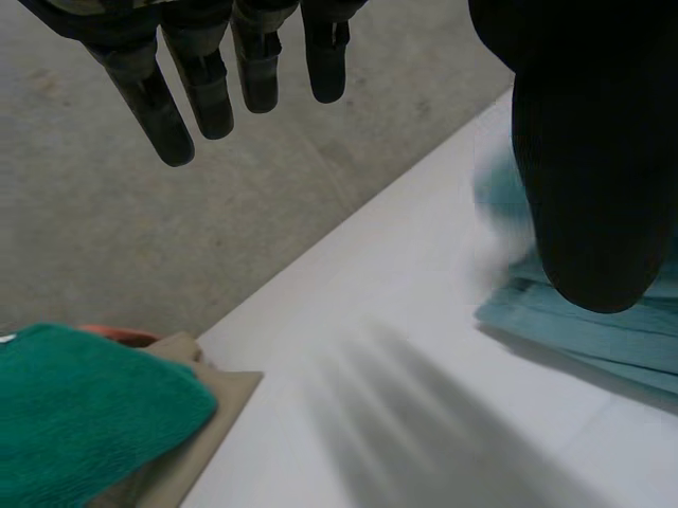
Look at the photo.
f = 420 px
Q1. Calculate the distance from the point at 277,153 to the point at 183,314. Answer in inches. Tell me briefly.
A1. A string stretched from the point at 277,153 to the point at 183,314 would measure 11.7 in.

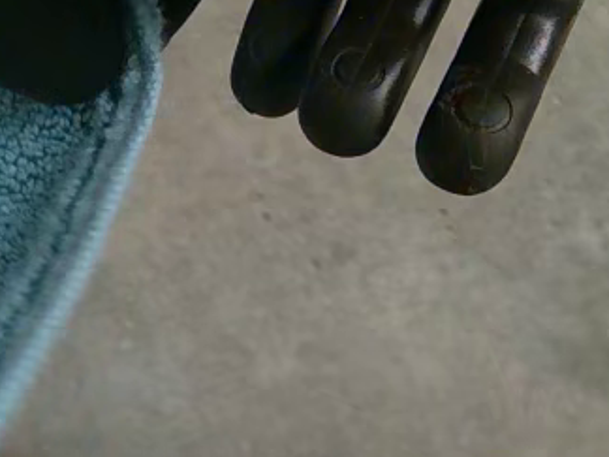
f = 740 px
Q2. Calculate the distance from the point at 453,277 to the point at 343,456. Answer in inches. Tell me briefly.
A2. A string stretched from the point at 453,277 to the point at 343,456 would measure 10.5 in.

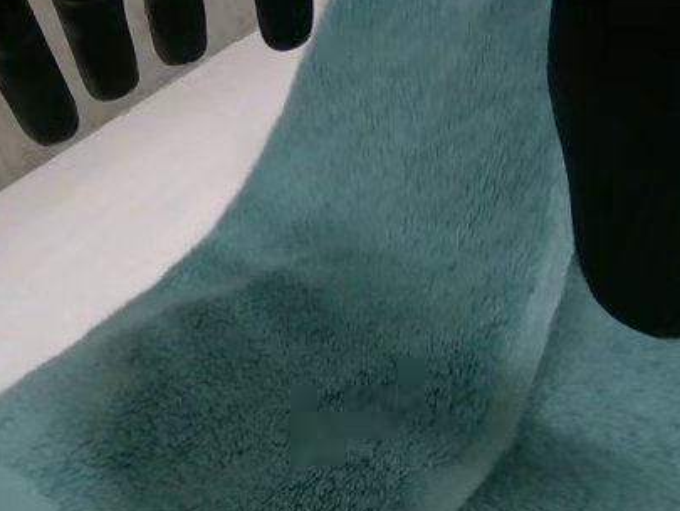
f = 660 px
Q3. Calculate the distance from the point at 68,291 to the point at 0,333. Answer in inches. Tell me briefly.
A3. A string stretched from the point at 68,291 to the point at 0,333 would measure 1.5 in.

